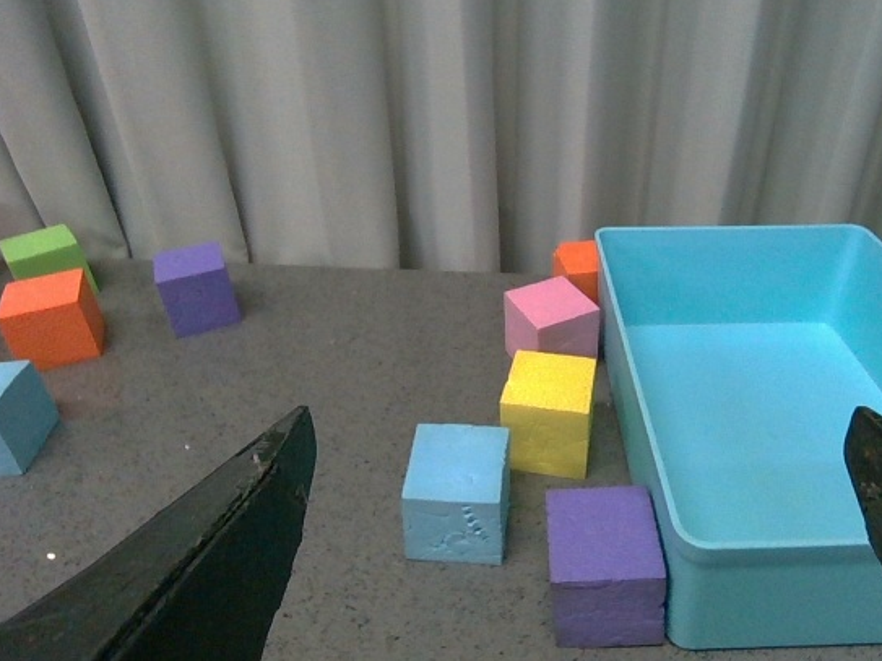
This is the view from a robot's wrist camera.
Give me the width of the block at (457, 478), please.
6.1 centimeters
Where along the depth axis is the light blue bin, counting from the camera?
60.2 centimeters
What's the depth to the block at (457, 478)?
38.4 centimeters
